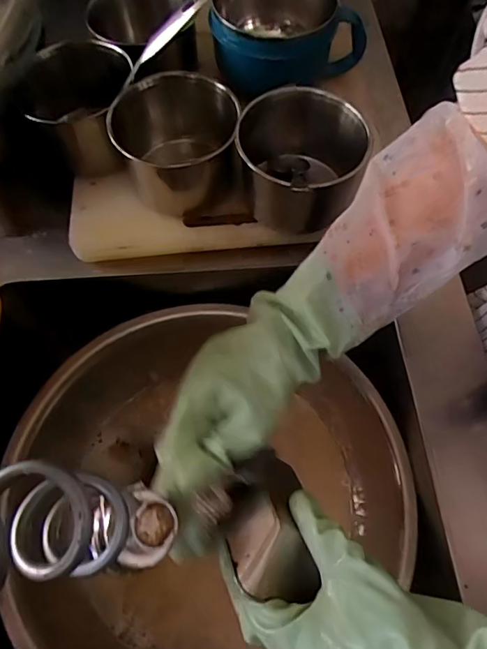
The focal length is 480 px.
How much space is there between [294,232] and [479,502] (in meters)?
0.31

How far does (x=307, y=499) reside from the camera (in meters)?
0.32

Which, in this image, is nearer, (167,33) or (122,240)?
(167,33)

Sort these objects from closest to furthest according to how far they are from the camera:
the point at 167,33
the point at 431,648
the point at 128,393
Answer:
1. the point at 431,648
2. the point at 167,33
3. the point at 128,393

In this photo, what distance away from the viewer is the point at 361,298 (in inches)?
13.77

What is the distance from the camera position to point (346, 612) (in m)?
0.28

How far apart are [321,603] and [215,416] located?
12.9 cm

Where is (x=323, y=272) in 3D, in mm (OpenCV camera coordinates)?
(55, -36, 329)

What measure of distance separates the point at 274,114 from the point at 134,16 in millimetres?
255

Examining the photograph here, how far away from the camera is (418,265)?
359mm

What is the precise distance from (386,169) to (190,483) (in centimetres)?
25.7

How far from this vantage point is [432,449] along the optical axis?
459mm

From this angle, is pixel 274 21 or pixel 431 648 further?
pixel 274 21

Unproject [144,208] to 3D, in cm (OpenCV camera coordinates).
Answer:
(-10.5, -12.2, 50.1)

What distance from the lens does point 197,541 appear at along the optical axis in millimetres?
321

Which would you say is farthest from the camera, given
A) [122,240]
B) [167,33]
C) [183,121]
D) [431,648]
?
[183,121]

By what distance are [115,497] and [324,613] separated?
0.472 feet

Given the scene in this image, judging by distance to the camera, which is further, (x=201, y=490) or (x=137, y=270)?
(x=137, y=270)

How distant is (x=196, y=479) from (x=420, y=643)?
0.508ft

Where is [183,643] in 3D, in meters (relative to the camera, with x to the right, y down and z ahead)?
(-0.062, 0.332, 0.497)

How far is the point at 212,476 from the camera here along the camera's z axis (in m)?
0.31

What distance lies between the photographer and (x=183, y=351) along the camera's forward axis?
0.59 meters

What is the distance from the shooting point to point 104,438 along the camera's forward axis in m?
0.58
